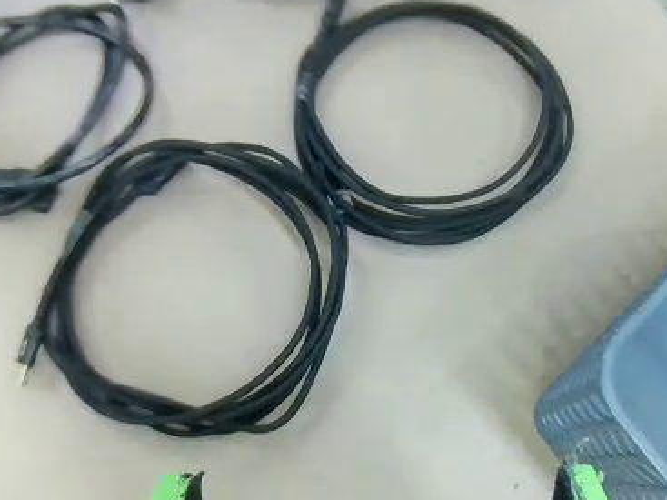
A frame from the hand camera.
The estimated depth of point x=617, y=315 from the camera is 35.0 centimeters.
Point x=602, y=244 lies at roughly 36.4 centimeters from the camera.
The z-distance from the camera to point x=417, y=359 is 34.4 centimeters.
